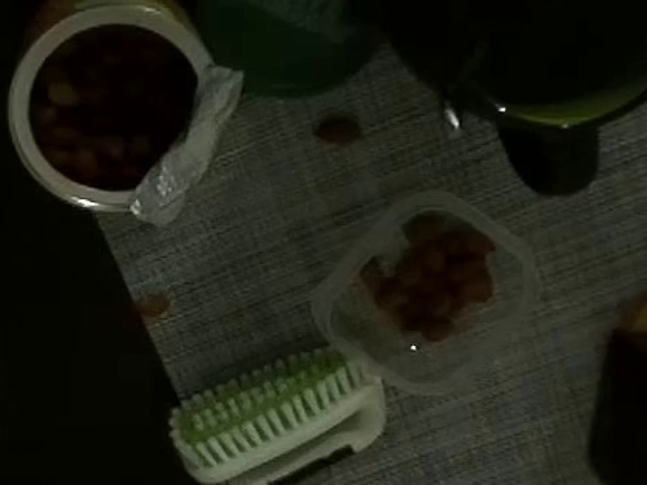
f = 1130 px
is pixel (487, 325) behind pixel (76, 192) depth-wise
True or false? True.
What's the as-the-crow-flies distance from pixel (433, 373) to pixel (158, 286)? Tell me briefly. Approximately 15.3 cm.
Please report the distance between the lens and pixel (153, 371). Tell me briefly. About 58.2 cm from the camera.
